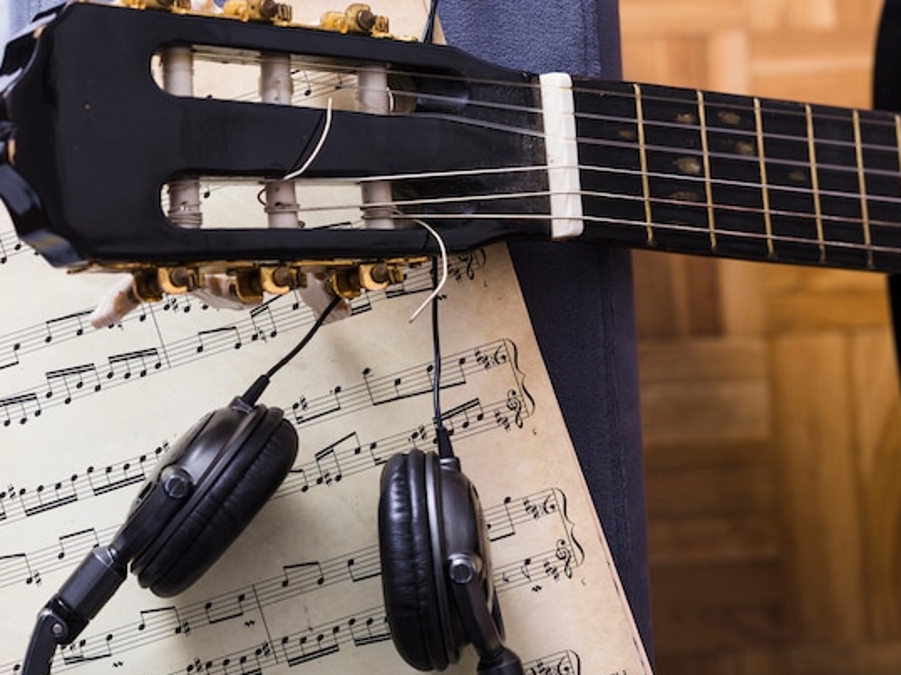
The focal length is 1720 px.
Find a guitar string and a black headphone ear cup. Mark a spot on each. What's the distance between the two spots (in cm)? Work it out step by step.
Guitar string: at (682, 126), depth: about 65.2 cm
Black headphone ear cup: at (411, 565), depth: about 60.1 cm
Offset across the image: about 19.0 cm
Depth offset = 65.2 - 60.1 = 5.1 cm
Distance = sqrt(offset across the image^2 + depth offset^2) = sqrt(19.0^2 + 5.1^2) = 19.7 cm
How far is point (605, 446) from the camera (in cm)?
71.1
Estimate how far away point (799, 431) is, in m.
0.960
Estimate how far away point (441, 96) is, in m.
0.614
